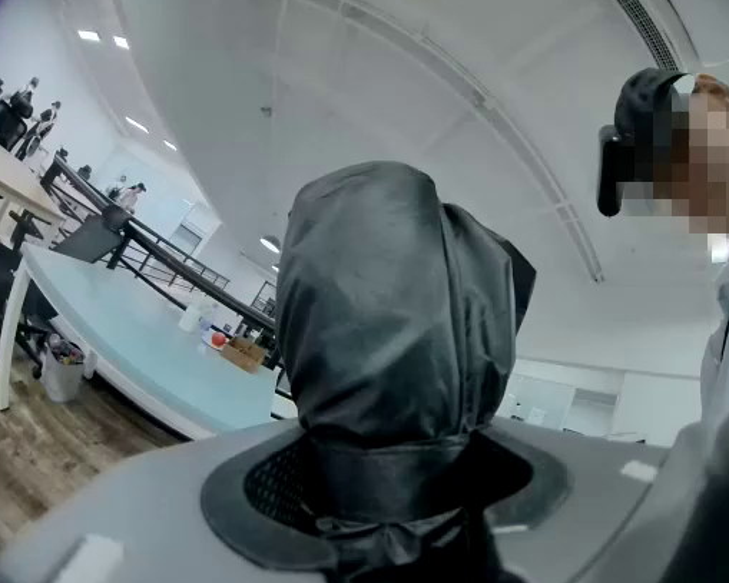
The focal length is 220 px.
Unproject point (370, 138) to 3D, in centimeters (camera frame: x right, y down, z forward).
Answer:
(3.7, -218.9, 276.9)

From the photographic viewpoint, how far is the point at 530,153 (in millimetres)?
1566

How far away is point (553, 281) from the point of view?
274.6cm

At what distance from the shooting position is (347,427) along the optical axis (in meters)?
0.080

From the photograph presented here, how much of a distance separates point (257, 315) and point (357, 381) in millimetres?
1521

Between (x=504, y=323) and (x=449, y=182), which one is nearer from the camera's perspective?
(x=504, y=323)

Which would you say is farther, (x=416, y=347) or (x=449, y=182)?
(x=449, y=182)

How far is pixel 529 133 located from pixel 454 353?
2485 millimetres

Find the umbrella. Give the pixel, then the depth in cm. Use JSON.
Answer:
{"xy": [396, 321], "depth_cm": 8.6}

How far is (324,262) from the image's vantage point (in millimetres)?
94

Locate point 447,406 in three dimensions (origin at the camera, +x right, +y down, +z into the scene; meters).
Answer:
(0.034, 0.048, 0.079)

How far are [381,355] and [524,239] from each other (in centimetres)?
344.4

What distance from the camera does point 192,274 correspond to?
4.110 feet

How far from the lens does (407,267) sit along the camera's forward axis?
0.091 m

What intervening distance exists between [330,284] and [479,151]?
2.843 metres

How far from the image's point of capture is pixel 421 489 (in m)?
0.073

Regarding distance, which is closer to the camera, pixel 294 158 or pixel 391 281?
pixel 391 281

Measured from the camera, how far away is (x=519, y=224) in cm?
244.0
